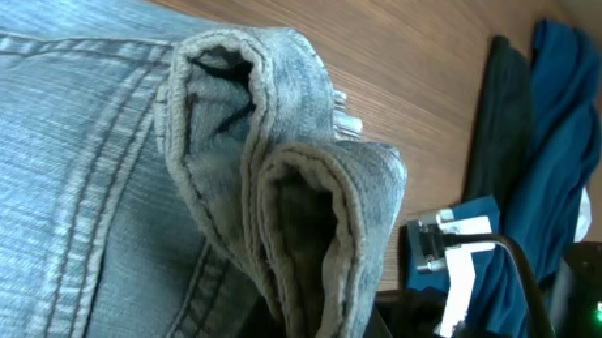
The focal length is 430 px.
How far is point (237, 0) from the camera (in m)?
0.272
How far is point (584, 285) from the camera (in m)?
0.197
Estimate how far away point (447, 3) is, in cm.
43.1
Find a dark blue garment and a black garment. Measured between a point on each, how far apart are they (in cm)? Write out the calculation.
Dark blue garment: pixel (542, 209), depth ≈ 55.5 cm
Black garment: pixel (504, 110), depth ≈ 51.4 cm
Difference in the image plane ≈ 14.3 cm
Depth difference = 55.5 - 51.4 = 4.1 cm
Total distance = sqrt(difference in the image plane^2 + depth difference^2) = sqrt(14.3^2 + 4.1^2) = 14.9 cm
